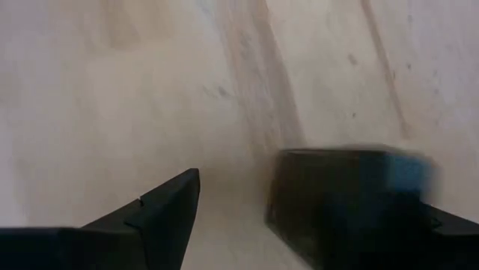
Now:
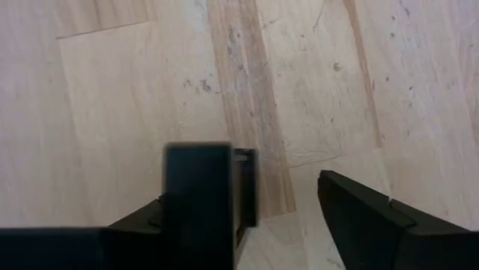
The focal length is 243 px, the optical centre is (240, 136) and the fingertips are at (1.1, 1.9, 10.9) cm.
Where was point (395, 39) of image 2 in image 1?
[413, 23]
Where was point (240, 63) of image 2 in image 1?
[254, 66]
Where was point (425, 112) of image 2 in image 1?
[454, 97]
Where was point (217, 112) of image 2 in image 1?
[235, 116]
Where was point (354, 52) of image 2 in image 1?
[370, 43]
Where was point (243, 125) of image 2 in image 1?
[262, 127]
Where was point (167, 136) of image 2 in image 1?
[187, 142]
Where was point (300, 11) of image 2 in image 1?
[311, 8]
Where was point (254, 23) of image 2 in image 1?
[266, 25]
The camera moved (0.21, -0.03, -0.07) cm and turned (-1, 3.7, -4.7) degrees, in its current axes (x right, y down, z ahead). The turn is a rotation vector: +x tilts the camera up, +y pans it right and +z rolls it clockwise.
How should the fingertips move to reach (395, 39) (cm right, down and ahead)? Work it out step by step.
Same point in image 1: (413, 23)
Lens distortion: small
Without the rotation = (413, 23) rotated by (1, -3.7, 4.7) degrees = (400, 36)
Disparity in x = 400 − 395 = 5 px, too small to triangulate
Estimated depth ≈ 11.9 cm
Right of the camera = (x − centre x) × depth / focal length = (395 − 240) × 11.9 / 243 = 7.6 cm
Down from the camera = (y − centre y) × depth / focal length = (39 − 136) × 11.9 / 243 = -4.8 cm
From the fingertips = (right, down, depth) − fingertips = (7.6, -4.8, 11.9) − (1.1, 1.9, 10.9) = (6.5, -6.7, 1.0) cm
Between the fingers? no
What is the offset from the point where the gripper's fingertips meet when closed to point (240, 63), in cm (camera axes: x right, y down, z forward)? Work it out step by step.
Same point in image 1: (254, 66)
Lens distortion: small
Without the rotation = (254, 66) rotated by (1, -3.7, 4.7) degrees = (244, 62)
Disparity in x = 244 − 240 = 4 px, too small to triangulate
Estimated depth ≈ 11.6 cm
Right of the camera = (x − centre x) × depth / focal length = (240 − 240) × 11.6 / 243 = 0.0 cm
Down from the camera = (y − centre y) × depth / focal length = (63 − 136) × 11.6 / 243 = -3.5 cm
From the fingertips = (right, down, depth) − fingertips = (0.0, -3.5, 11.6) − (1.1, 1.9, 10.9) = (-1.1, -5.4, 0.7) cm
Between the fingers? no
